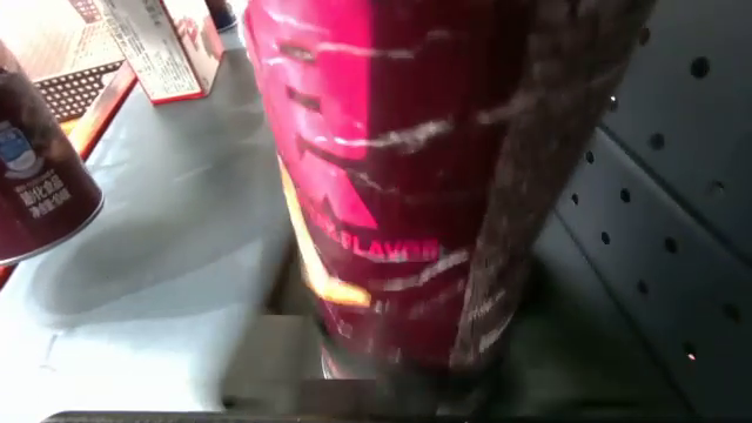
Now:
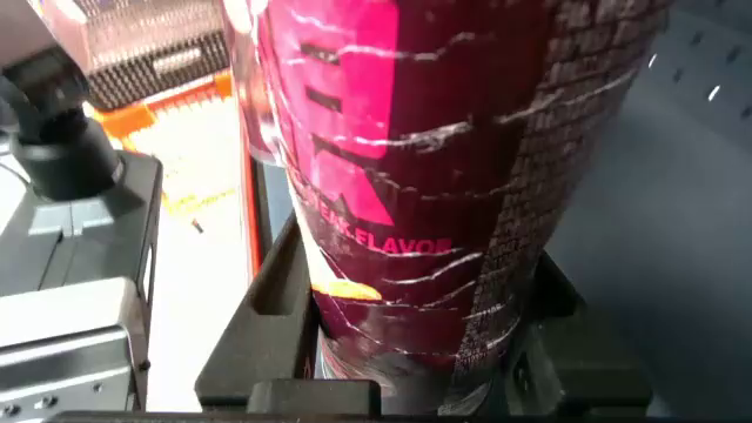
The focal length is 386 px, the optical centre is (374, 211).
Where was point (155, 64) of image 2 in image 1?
[103, 74]
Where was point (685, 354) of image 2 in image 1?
out of view
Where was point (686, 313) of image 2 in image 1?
out of view
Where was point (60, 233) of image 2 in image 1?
out of view
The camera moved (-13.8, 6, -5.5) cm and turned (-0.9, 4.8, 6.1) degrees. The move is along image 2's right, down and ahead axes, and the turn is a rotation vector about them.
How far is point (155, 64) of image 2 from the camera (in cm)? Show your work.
In image 1: (103, 74)
Lens distortion: small
Without the rotation = (103, 74) rotated by (0.9, -4.8, -6.1) degrees = (35, 91)
Parallax in x = 35 − 155 = -120 px
Pixels from centre = 35 − 374 = -339 px
Depth = (focal length × move right − pixels from centre × move ahead) / parallax = (386 × (-13.8) − (-339) × (-5.5)) / (-120) = (-5326.8 − 1864.5) / (-120) = -7191.3 / (-120) = 59.9 cm
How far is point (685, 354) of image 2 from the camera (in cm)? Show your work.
In image 1: out of view, so can't triangulate
Estimated depth ≈ 16.4 cm
